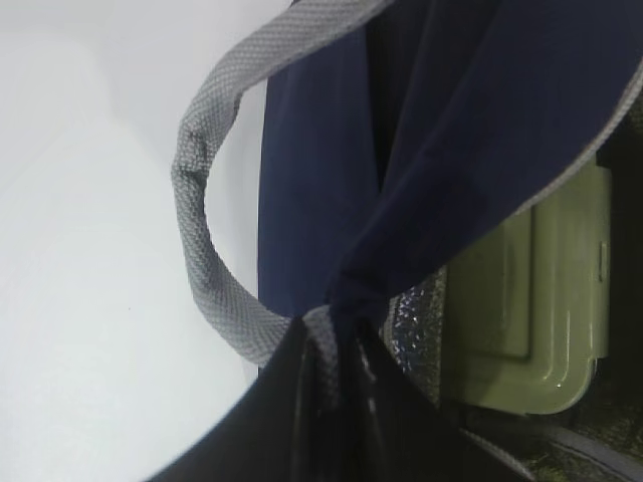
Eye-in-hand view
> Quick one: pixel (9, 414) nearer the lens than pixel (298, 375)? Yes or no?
no
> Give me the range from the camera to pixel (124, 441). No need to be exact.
25 centimeters
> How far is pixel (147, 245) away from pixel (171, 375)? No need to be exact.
7 centimeters
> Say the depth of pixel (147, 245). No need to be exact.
26 centimeters
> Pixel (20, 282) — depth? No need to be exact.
24 centimeters
